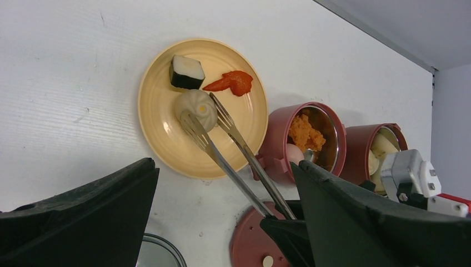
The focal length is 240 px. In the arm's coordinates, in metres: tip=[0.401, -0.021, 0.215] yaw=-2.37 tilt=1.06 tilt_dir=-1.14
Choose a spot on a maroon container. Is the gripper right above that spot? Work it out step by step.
Maroon container: at (360, 133)
Spot straight below the gripper: (154, 158)
Error right in the image ≈ 0.347 m
Error up in the image ≈ 0.044 m
Image right, in the arm's axes = (cos(yaw), sin(yaw)) = (cos(-2.37), sin(-2.37)) = (-0.717, -0.697)
Image up, in the arm's axes = (-sin(yaw), cos(yaw)) = (0.697, -0.717)
Move = error right × image right + error up × image up = 0.347 × (-0.717, -0.697) + 0.044 × (0.697, -0.717) = (-0.218, -0.273) m
Target = tip + move = (0.401, -0.021) + (-0.218, -0.273) = (0.183, -0.294) m
Distance to move = √((-0.218)² + (-0.273)²) = 0.349 m
Lined up (within 0.02 m)? 0.349 ≥ 0.02, so no
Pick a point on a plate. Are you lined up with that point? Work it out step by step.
Plate: at (179, 152)
Spot straight below the gripper: (154, 158)
Error right in the image ≈ 0.032 m
Error up in the image ≈ 0.008 m
Image right, in the arm's axes = (cos(yaw), sin(yaw)) = (cos(-2.37), sin(-2.37)) = (-0.717, -0.697)
Image up, in the arm's axes = (-sin(yaw), cos(yaw)) = (0.697, -0.717)
Move = error right × image right + error up × image up = 0.032 × (-0.717, -0.697) + 0.008 × (0.697, -0.717) = (-0.017, -0.028) m
Target = tip + move = (0.401, -0.021) + (-0.017, -0.028) = (0.384, -0.049) m
Distance to move = √((-0.017)² + (-0.028)²) = 0.033 m
Lined up (within 0.02 m)? 0.033 ≥ 0.02, so no
